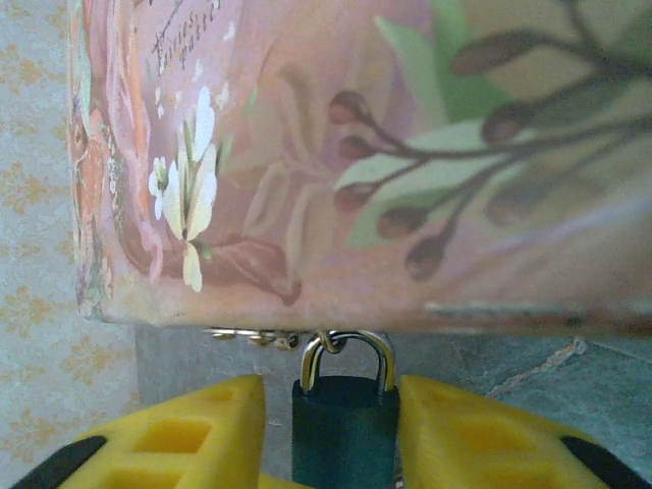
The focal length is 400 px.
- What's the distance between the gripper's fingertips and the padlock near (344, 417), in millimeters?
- 7 mm, roughly.
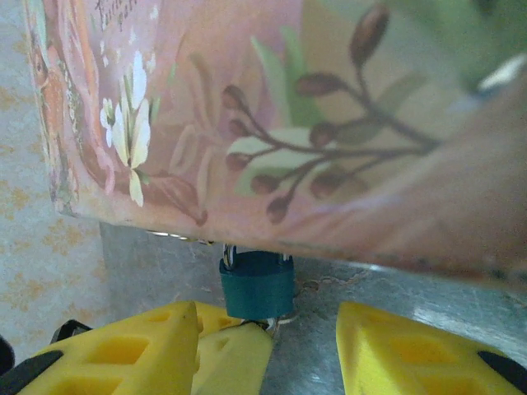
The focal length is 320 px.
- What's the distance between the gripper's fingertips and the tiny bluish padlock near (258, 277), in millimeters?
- 17 mm, roughly.
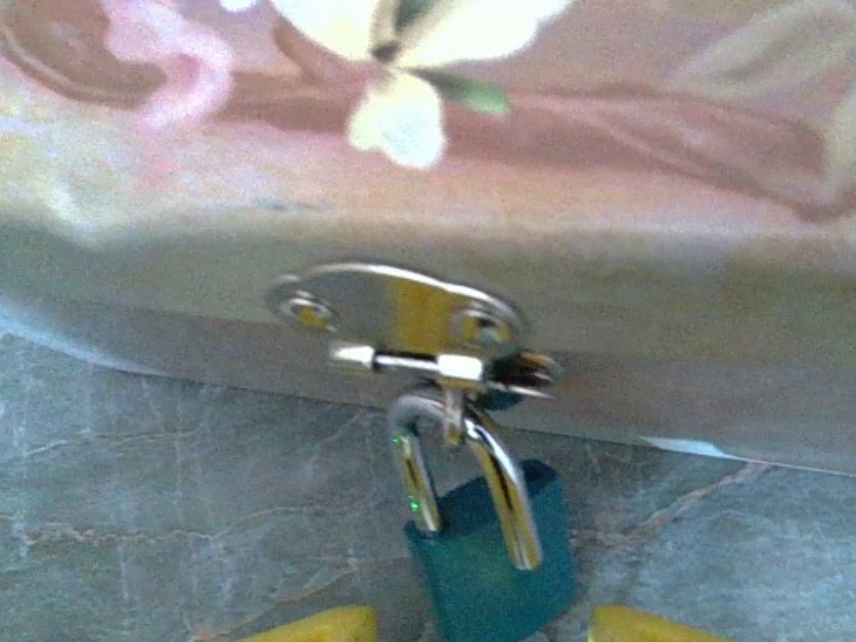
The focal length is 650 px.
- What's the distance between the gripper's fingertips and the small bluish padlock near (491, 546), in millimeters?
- 13 mm, roughly.
